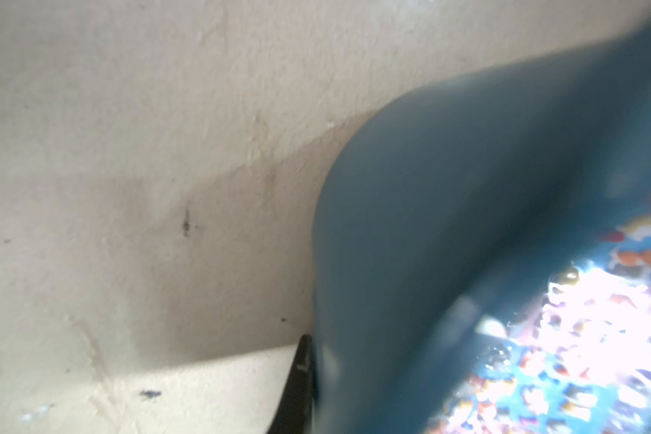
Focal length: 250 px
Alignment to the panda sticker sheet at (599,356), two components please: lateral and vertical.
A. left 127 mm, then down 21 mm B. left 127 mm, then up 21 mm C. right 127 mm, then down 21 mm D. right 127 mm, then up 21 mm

C.

